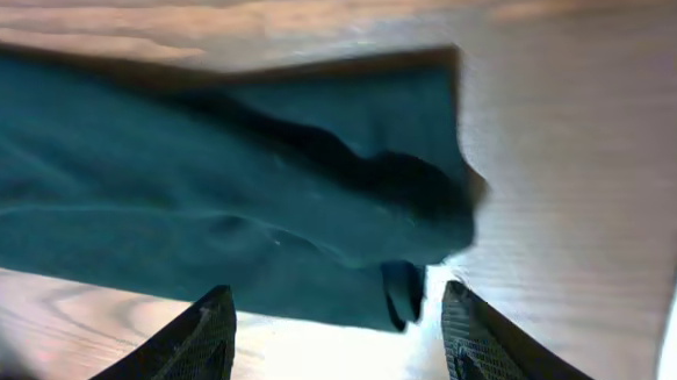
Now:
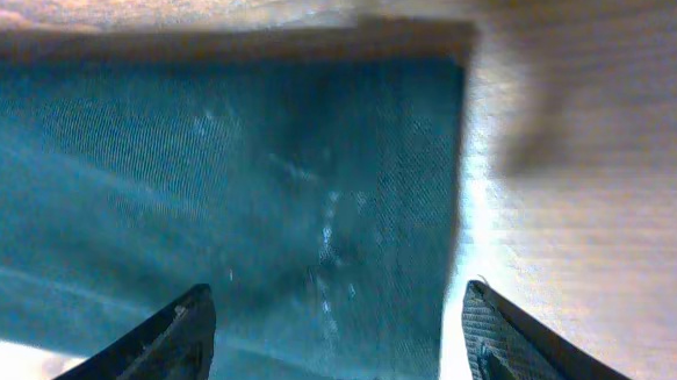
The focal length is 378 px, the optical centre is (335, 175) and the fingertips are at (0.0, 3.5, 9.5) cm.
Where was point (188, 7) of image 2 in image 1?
[266, 40]
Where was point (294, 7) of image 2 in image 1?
[334, 42]
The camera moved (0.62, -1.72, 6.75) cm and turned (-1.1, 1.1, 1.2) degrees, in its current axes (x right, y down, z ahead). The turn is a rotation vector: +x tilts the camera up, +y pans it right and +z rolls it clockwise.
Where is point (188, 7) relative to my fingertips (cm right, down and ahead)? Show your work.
In image 1: (266, 40)
Lens distortion: small
With the camera's turn undone = (266, 40) rotated by (1.1, -1.1, -1.2) degrees = (255, 33)
Parallax in x = 255 - 188 = 67 px
Pixels from centre = 255 - 335 = -80 px
Depth = (focal length * move right - pixels from centre * move ahead) / parallax = (378 * 0.62 - (-80) * 6.75) / 67 = (234.36 - (-540)) / 67 = 774.36 / 67 = 11.6 cm
Right of the camera = (x - centre x) * depth / focal length = (188 - 335) * 11.6 / 378 = -4.5 cm
Down from the camera = (y - centre y) * depth / focal length = (7 - 175) * 11.6 / 378 = -5.2 cm
Offset = (right, down, depth) - fingertips = (-4.5, -5.2, 11.6) - (0.0, 3.5, 9.5) = (-4.5, -8.7, 2.1) cm
Is that point where the fingertips would close? no
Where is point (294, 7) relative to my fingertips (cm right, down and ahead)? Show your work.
In image 1: (334, 42)
Lens distortion: small
With the camera's turn undone = (334, 42) rotated by (1.1, -1.1, -1.2) degrees = (324, 34)
Parallax in x = 324 - 294 = 30 px
Pixels from centre = 324 - 335 = -11 px
Depth = (focal length * move right - pixels from centre * move ahead) / parallax = (378 * 0.62 - (-11) * 6.75) / 30 = (234.36 - (-74.25)) / 30 = 308.61 / 30 = 10.3 cm
Right of the camera = (x - centre x) * depth / focal length = (294 - 335) * 10.3 / 378 = -1.1 cm
Down from the camera = (y - centre y) * depth / focal length = (7 - 175) * 10.3 / 378 = -4.6 cm
Offset = (right, down, depth) - fingertips = (-1.1, -4.6, 10.3) - (0.0, 3.5, 9.5) = (-1.1, -8.1, 0.8) cm
Is that point where the fingertips would close? no
